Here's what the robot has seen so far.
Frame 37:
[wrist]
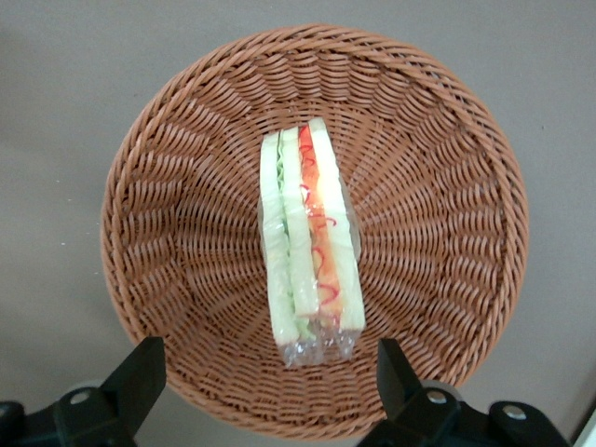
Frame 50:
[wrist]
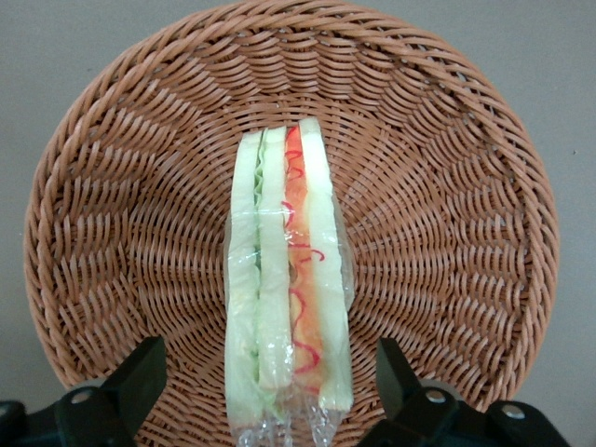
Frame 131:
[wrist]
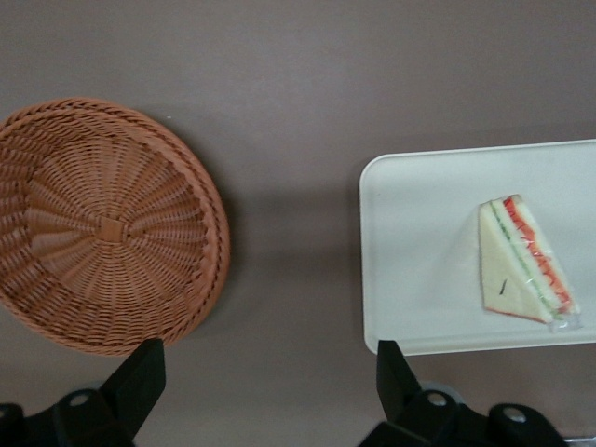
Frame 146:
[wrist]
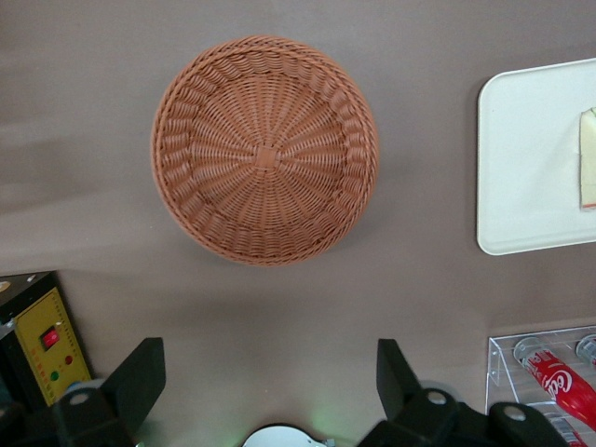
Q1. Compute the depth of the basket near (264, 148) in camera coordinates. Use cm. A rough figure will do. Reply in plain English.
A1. 50 centimetres, roughly.

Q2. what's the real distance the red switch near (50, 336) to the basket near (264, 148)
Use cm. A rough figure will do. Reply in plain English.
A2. 43 centimetres or so.

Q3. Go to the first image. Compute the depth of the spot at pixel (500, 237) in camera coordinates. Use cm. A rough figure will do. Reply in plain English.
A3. About 25 centimetres.

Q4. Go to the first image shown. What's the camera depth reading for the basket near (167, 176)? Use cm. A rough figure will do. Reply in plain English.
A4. Looks like 27 centimetres.

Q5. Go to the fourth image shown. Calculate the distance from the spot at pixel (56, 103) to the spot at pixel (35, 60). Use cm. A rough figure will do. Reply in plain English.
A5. Approximately 5 centimetres.

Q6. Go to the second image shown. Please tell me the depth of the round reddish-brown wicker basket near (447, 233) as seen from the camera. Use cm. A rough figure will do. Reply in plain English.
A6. The round reddish-brown wicker basket near (447, 233) sits about 24 centimetres away.

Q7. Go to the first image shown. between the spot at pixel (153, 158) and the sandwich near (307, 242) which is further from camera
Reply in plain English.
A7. The spot at pixel (153, 158), it's more distant.

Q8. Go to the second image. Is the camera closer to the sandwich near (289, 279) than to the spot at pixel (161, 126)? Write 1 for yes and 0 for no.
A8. 1

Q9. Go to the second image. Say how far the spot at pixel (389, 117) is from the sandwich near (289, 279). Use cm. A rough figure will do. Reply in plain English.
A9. About 13 centimetres.

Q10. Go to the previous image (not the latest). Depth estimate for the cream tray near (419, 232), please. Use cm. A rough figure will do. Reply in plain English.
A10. I'd say 45 centimetres.

